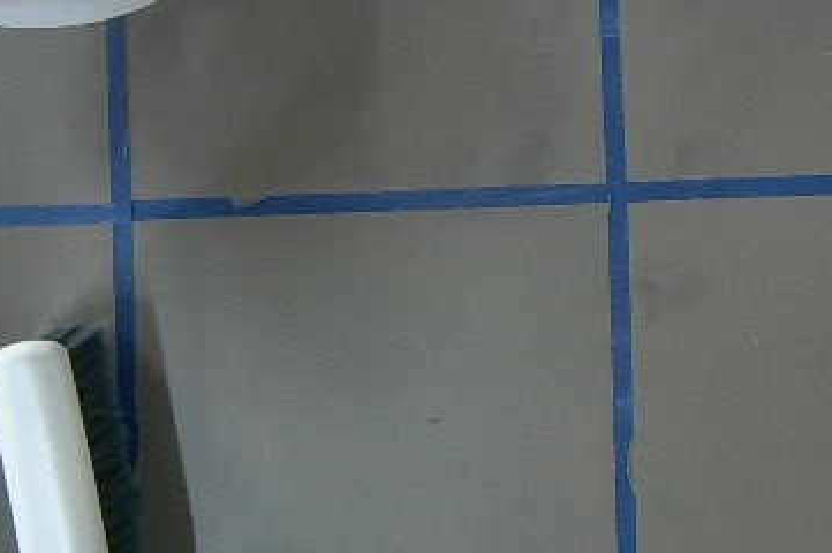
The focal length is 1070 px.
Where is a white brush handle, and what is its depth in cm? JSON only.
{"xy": [33, 388], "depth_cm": 47.3}
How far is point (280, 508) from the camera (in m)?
0.53
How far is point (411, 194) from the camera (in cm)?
52.3
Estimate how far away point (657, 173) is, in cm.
52.1
